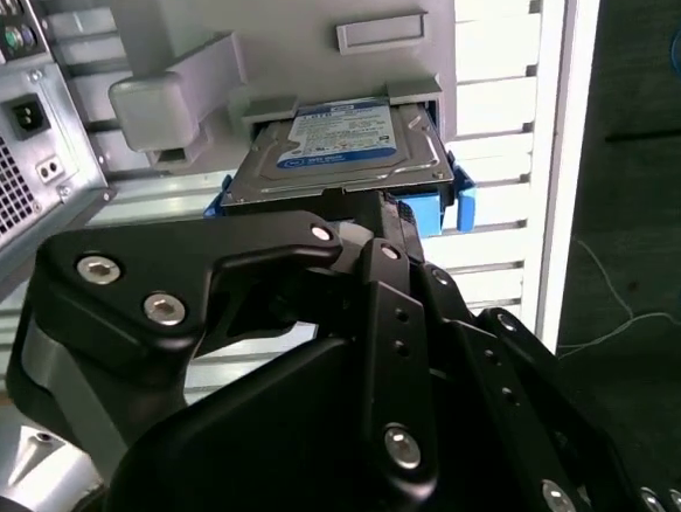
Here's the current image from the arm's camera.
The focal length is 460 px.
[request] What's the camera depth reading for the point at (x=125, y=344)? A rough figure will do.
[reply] About 7 centimetres.
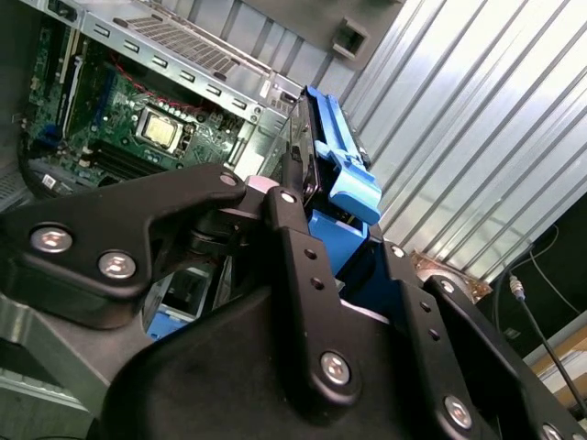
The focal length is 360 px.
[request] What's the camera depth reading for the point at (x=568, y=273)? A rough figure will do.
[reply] About 145 centimetres.
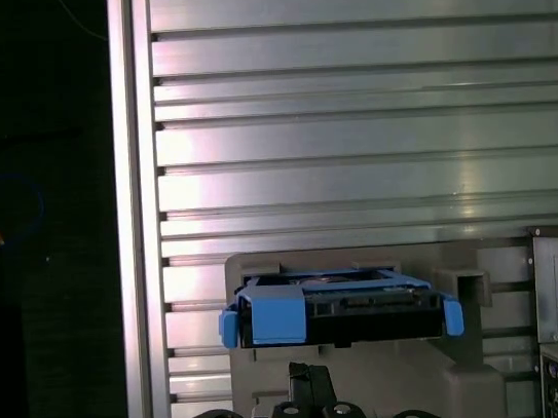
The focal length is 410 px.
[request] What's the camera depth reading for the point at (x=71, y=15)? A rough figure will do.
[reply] About 124 centimetres.
